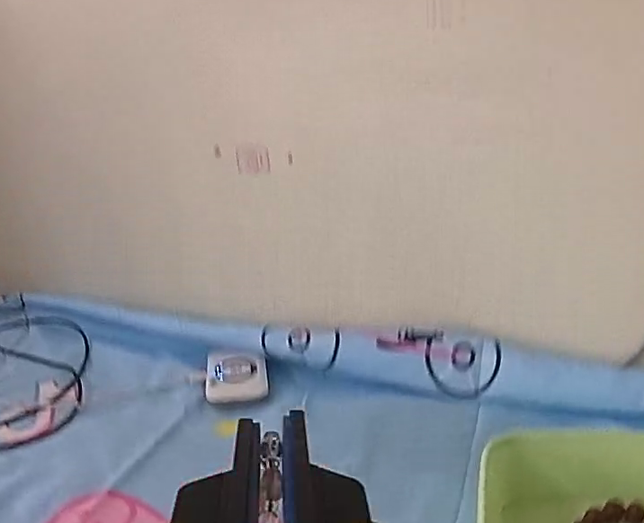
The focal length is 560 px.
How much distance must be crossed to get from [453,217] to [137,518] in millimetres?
357

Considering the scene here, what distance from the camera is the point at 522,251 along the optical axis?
0.46 m

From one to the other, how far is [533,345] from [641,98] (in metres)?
0.24

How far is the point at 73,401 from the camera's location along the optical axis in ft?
1.63

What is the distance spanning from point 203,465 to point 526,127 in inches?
15.01

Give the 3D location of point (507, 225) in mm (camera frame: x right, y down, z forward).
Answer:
(161, -33, 459)

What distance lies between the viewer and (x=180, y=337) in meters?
0.58

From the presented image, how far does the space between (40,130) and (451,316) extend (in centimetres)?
51.3

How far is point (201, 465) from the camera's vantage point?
1.361 feet

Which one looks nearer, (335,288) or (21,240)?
(335,288)

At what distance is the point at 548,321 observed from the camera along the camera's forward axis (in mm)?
473

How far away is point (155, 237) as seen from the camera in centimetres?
58.9

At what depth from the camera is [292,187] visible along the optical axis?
0.52m

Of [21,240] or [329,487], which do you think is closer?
[329,487]

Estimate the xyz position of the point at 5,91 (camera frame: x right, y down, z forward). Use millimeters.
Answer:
(-391, -223, 589)

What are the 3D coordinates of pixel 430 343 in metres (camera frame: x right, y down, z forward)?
(0.099, 0.074, 0.491)

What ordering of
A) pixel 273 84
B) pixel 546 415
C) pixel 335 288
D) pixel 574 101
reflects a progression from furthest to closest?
pixel 335 288
pixel 273 84
pixel 546 415
pixel 574 101

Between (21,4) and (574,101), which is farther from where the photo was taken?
(21,4)

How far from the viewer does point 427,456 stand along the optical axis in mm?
412

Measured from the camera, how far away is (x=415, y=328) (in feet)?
1.71

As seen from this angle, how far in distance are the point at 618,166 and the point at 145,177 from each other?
463 mm

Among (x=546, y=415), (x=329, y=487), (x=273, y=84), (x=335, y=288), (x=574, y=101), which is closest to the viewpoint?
(x=329, y=487)

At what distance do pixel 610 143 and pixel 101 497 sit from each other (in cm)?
49.7
